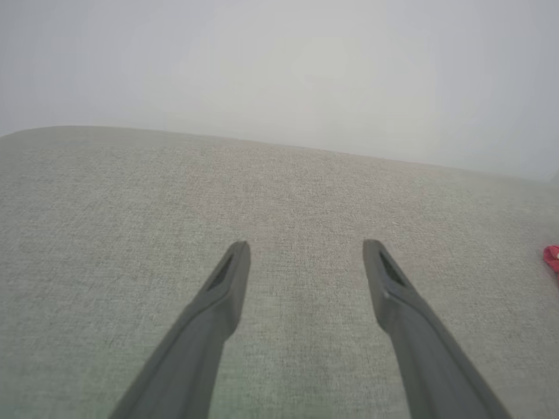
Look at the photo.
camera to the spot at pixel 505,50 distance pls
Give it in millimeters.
449 millimeters

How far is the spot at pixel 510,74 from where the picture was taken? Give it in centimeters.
47.3 centimeters

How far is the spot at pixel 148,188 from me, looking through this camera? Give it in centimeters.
26.9 centimeters

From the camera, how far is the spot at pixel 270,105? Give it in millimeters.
528 millimeters

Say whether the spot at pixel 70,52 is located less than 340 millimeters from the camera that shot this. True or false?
false

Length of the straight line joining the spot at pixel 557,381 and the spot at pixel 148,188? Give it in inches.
13.1 inches

